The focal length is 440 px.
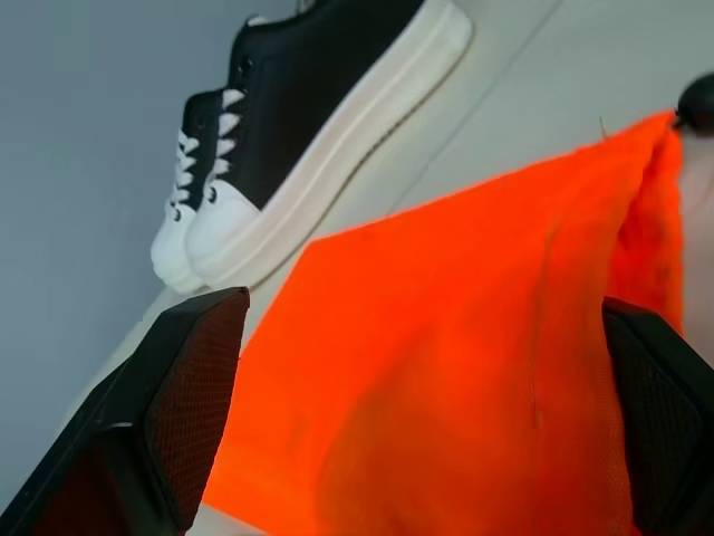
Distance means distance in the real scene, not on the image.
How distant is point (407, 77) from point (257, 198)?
0.12 metres

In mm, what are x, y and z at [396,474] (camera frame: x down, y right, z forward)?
(53, 10, 112)

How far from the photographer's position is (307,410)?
0.15 metres

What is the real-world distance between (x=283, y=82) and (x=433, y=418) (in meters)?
0.23

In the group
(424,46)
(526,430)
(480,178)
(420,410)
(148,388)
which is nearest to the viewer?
(148,388)

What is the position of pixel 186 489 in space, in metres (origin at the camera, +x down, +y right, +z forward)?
(0.035, -0.027, 0.069)

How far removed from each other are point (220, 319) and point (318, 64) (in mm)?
224

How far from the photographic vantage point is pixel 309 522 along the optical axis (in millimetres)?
136

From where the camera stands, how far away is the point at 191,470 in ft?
0.23

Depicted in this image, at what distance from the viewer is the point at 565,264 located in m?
0.11

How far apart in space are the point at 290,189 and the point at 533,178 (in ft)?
0.57

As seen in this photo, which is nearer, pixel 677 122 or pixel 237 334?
pixel 237 334

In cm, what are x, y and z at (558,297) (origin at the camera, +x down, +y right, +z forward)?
(0.7, 4.6, 10.1)

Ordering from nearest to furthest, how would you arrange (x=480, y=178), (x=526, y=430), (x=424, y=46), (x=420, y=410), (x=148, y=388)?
1. (x=148, y=388)
2. (x=526, y=430)
3. (x=420, y=410)
4. (x=480, y=178)
5. (x=424, y=46)

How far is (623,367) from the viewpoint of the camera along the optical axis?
7.8 centimetres

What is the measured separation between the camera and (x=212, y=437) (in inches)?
3.12

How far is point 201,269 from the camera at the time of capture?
328 millimetres

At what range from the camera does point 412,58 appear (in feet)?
0.89

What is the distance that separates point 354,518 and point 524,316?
2.82 inches

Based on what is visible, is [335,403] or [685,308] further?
[335,403]

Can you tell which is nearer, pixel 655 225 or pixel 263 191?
pixel 655 225

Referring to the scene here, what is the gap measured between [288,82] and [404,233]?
0.14 meters

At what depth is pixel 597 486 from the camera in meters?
0.08
